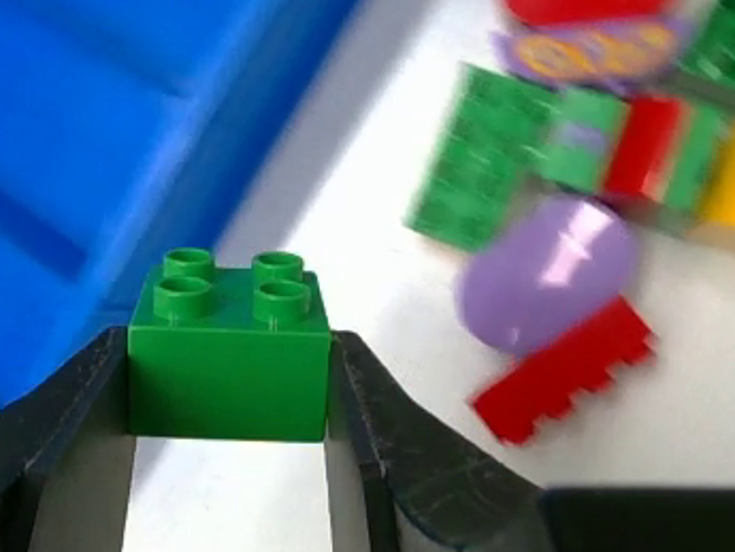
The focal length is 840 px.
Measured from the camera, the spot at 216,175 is 323 millimeters away.
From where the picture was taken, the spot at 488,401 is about 301 millimeters away.
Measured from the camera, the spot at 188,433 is 134 millimeters away.
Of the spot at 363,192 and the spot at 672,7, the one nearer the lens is the spot at 672,7.
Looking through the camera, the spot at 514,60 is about 304 millimeters away.
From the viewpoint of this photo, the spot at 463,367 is 333 millimeters away.
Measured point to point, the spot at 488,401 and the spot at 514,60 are 121 millimeters apart.
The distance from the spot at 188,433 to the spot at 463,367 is 210 millimeters.
